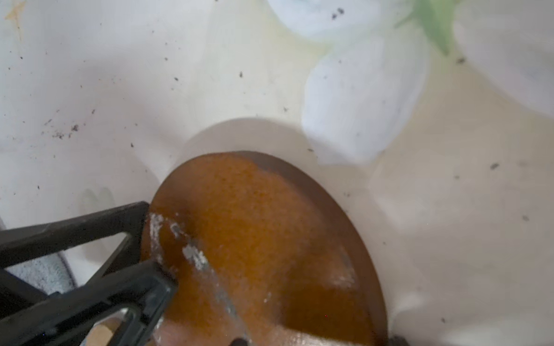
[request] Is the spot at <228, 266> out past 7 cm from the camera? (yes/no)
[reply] yes
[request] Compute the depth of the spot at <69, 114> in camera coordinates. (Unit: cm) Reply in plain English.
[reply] The depth is 19.6 cm.
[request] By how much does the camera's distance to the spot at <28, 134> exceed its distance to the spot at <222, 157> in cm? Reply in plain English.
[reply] It's 11.8 cm farther away.
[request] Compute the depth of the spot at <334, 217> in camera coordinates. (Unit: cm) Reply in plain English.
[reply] 9.4 cm or so.
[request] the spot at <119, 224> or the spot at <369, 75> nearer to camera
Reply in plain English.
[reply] The spot at <369, 75> is in front.
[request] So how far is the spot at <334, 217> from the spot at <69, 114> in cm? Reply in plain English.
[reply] They're about 17.4 cm apart.
